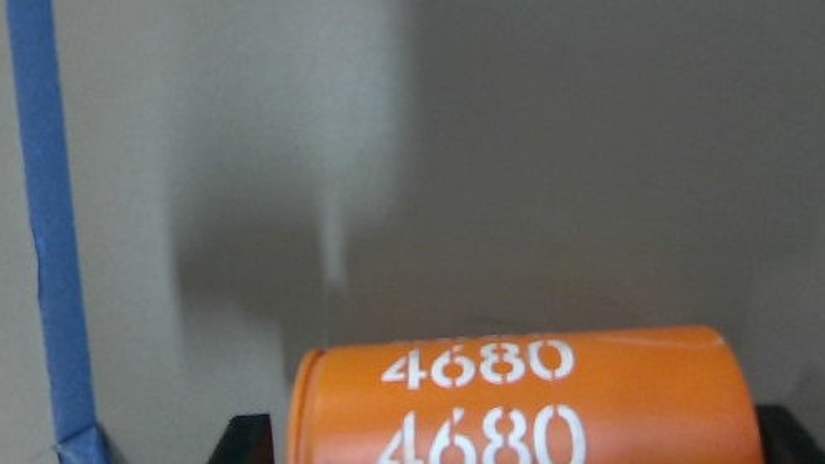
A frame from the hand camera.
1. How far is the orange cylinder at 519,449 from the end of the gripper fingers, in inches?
1.4in
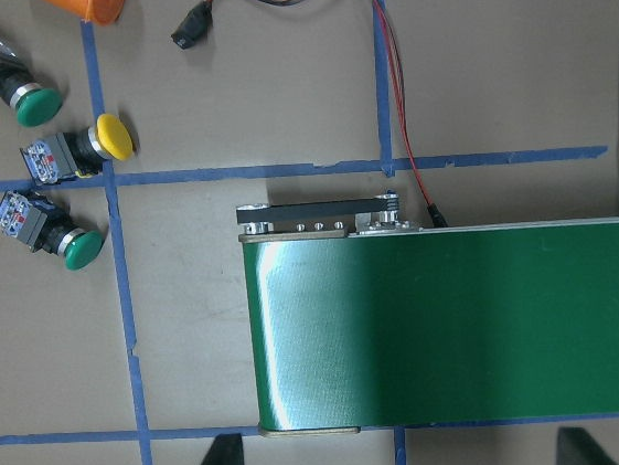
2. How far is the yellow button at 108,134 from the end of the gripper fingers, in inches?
14.2in
